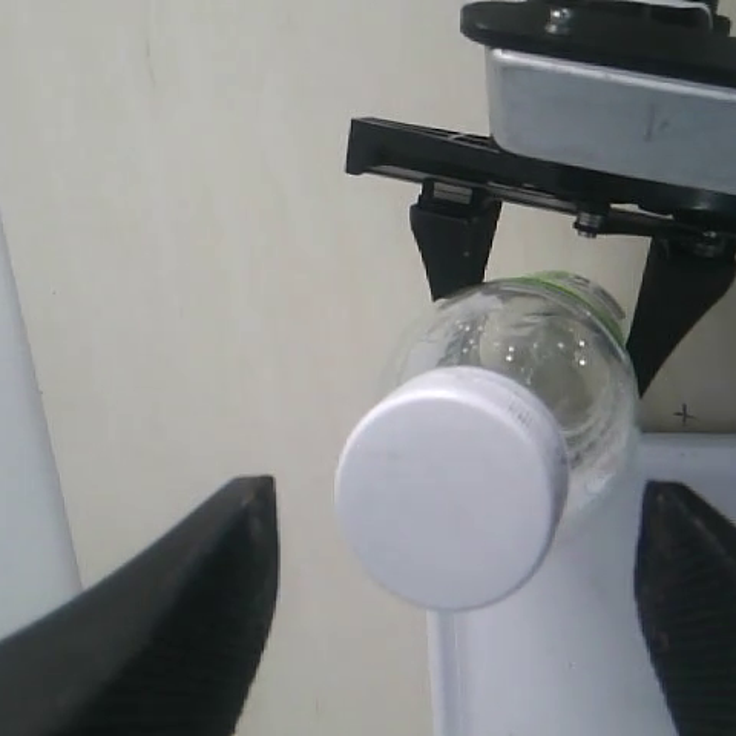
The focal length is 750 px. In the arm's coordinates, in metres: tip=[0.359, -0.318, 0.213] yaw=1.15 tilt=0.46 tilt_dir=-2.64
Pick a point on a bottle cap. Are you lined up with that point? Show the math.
Bottle cap: at (451, 486)
Where the gripper would land: (473, 529)
Gap right in the picture ≈ -0.003 m
Gap up in the picture ≈ 0.007 m
Picture right, in the arm's axes = (cos(yaw), sin(yaw)) = (cos(1.15), sin(1.15)) = (0.408, 0.913)
Picture up, in the arm's axes = (-sin(yaw), cos(yaw)) = (-0.913, 0.408)
Move = gap right * picture right + gap up * picture up = -0.003 * (0.408, 0.913) + 0.007 * (-0.913, 0.408) = (-0.008, 0.000) m
Goal = tip + move = (0.359, -0.318) + (-0.008, 0.000) = (0.351, -0.318) m
Length of the move = sqrt((-0.008)^2 + 0.000^2) = 0.008 m
Lined up (within 0.02 m)? 0.008 < 0.02, so yes
